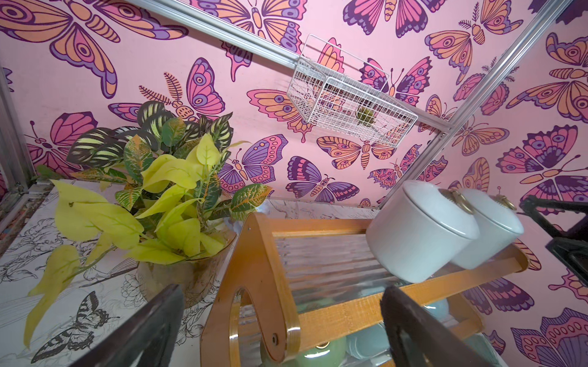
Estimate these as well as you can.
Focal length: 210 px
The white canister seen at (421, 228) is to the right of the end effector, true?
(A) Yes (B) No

A

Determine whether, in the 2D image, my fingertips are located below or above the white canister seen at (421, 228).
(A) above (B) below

B

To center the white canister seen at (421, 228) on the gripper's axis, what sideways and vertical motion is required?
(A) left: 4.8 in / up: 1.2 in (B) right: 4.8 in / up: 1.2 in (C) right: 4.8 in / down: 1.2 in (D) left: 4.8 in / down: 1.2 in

C

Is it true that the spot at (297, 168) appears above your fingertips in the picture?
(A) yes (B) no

A

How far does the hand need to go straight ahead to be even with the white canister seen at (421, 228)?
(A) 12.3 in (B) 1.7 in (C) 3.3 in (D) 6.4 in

C

